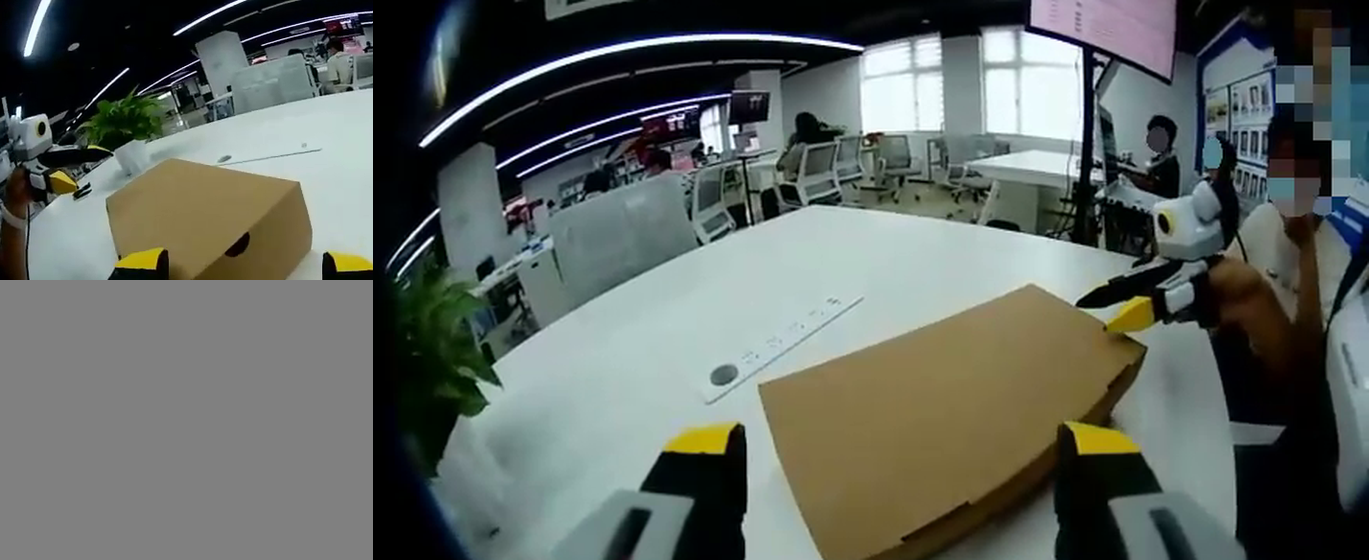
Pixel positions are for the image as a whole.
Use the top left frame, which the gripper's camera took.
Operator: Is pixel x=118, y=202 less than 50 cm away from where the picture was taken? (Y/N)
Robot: Y
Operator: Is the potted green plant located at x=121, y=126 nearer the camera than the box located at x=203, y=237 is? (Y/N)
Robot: N
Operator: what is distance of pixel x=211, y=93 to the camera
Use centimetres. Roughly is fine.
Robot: From where the picture was taken, pixel x=211, y=93 is about 542 cm away.
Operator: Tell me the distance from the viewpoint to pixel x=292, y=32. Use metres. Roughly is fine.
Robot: The estimated depth of pixel x=292, y=32 from the camera is 4.61 m.
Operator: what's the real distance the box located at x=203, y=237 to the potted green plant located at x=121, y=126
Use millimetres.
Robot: The Euclidean distance from the box located at x=203, y=237 to the potted green plant located at x=121, y=126 measures 688 mm.
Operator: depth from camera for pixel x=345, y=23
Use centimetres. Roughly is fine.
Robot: Along the camera's viewing axis, pixel x=345, y=23 is 198 cm out.
